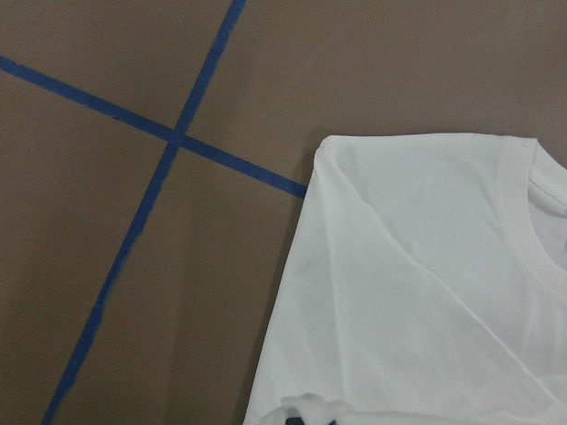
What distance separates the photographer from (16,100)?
315mm

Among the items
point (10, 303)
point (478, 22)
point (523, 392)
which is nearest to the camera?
point (10, 303)

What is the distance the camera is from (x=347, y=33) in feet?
1.12

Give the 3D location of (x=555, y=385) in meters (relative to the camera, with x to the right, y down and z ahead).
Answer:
(0.214, 0.136, 0.332)

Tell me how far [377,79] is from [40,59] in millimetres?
259

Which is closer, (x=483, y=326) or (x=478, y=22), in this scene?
(x=483, y=326)

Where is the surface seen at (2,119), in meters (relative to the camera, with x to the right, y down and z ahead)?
(-0.208, -0.069, 0.313)

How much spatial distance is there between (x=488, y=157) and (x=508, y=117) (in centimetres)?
3.9

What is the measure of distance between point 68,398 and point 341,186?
9.95 inches

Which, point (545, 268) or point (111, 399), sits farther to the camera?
point (545, 268)

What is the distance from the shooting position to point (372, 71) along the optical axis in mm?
341

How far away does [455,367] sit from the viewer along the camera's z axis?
0.33 meters

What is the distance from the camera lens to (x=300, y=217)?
0.32m

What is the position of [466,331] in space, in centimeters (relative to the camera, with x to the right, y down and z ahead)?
(14.2, 9.2, 33.0)

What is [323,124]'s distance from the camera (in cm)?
33.4

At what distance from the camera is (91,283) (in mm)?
310

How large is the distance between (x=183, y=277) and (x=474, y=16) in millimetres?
316

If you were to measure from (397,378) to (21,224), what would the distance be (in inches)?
11.86

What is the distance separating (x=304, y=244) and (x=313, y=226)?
16 mm

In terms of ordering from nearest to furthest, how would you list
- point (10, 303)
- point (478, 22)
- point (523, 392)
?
point (10, 303)
point (523, 392)
point (478, 22)

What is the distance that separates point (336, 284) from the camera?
0.32m

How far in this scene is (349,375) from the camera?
1.042 ft

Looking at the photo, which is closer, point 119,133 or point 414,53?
point 119,133
